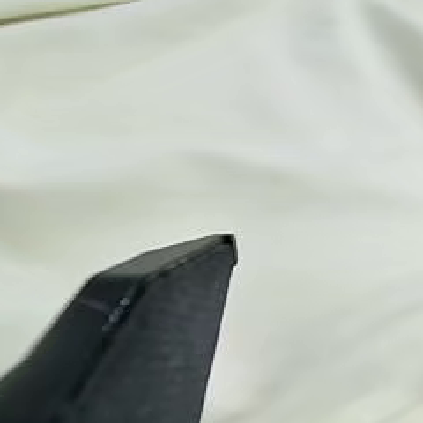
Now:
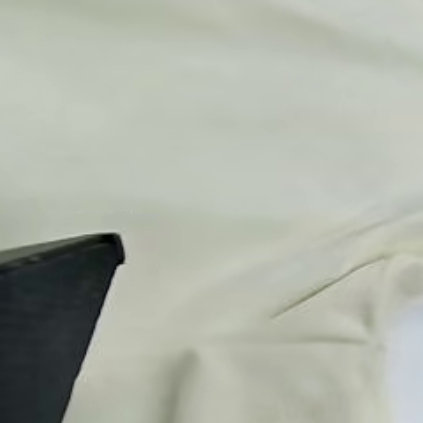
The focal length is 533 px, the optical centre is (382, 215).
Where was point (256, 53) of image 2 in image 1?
out of view
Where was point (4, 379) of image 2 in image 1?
on the gripper
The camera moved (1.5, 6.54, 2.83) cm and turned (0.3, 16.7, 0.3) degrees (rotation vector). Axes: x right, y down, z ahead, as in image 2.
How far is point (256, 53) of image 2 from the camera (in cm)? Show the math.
Match in image 1: out of view, so can't triangulate
Estimated depth: about 19.8 cm
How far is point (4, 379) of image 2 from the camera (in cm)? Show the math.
Match in image 1: it moves with the camera, so can't triangulate
Estimated depth: about 7.0 cm
